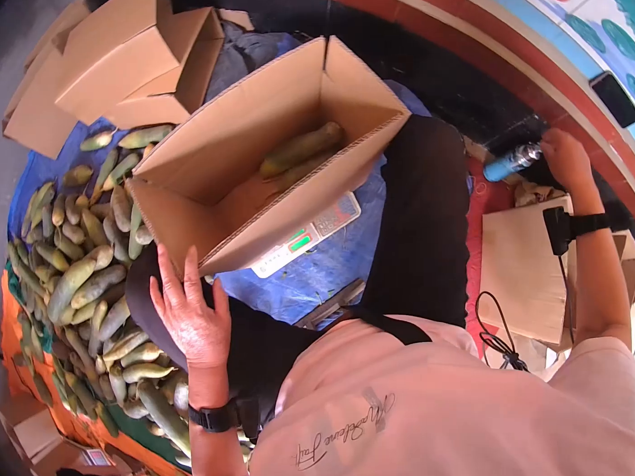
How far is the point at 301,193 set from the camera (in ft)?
1.104

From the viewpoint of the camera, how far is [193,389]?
29.8 centimetres

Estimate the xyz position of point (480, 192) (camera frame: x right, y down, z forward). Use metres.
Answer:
(0.519, -0.148, 0.778)

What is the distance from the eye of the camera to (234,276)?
29.56 inches

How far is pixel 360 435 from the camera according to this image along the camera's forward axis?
0.652 feet

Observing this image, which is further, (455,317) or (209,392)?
(455,317)

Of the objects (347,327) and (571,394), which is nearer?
(571,394)

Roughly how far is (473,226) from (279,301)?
2.066 ft

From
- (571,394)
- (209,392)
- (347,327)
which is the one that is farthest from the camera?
(347,327)

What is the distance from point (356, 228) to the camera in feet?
2.537

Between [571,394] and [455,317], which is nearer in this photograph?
[571,394]

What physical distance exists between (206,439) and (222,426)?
3.3 centimetres

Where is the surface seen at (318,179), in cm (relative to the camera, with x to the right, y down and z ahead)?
(0.1, -7.2, 33.9)

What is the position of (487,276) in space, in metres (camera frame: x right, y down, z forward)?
(0.507, 0.118, 0.722)

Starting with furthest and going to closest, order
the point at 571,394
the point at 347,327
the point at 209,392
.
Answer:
the point at 347,327 > the point at 209,392 > the point at 571,394

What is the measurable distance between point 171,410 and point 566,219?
960 mm

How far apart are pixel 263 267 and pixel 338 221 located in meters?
0.231

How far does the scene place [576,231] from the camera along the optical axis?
25.4 centimetres

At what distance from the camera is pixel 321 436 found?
0.219 m

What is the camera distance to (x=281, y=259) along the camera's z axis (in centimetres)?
73.0

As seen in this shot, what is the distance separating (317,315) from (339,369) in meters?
0.445

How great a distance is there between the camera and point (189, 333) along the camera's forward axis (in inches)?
12.06

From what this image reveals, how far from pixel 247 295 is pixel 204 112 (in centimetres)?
51.2
